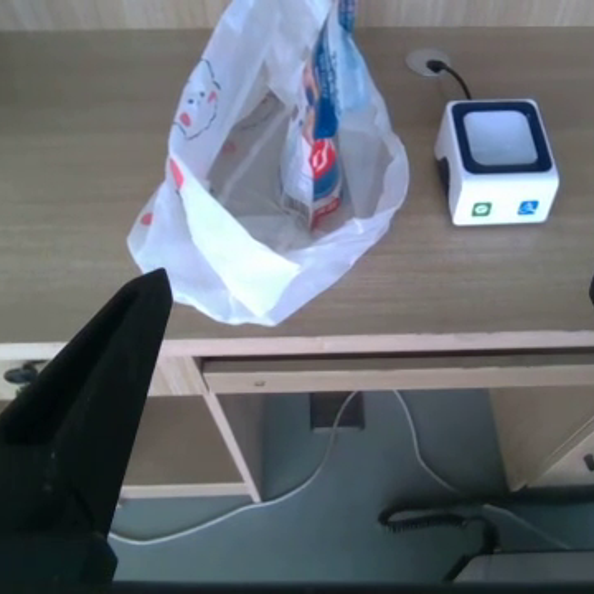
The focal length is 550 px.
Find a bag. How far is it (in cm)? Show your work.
Position in the image: (246, 248)
Edge pixels: (173, 118), (401, 203)
Apparent size = √((401 - 173)² + (203 - 118)²) = 243 px
Real size ≈ 18.6 cm
Distance = focal length · real size / apparent size = 550 · 18.6 / 243 = 42.1 cm
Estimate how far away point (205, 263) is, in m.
0.428
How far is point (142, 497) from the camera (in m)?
1.015
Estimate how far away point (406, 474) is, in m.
1.046
